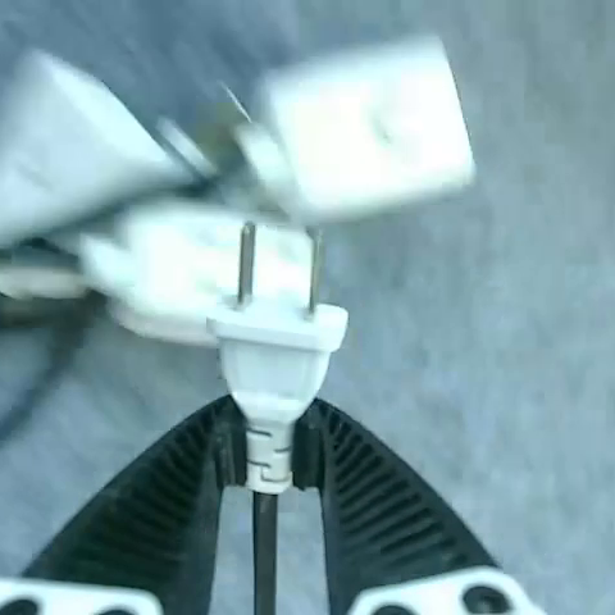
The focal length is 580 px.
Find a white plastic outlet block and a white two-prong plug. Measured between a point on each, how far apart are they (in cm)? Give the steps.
White plastic outlet block: at (363, 137), depth ≈ 13.9 cm
White two-prong plug: at (277, 345), depth ≈ 12.0 cm
Gap in the image plane ≈ 5.2 cm
Depth gap = 13.9 - 12.0 = 1.9 cm
Distance = √(gap in the image plane² + depth gap²) = √(5.2² + 1.9²) = 5.5 cm
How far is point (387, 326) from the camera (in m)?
0.180
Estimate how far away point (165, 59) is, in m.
0.160
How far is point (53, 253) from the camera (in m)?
0.141
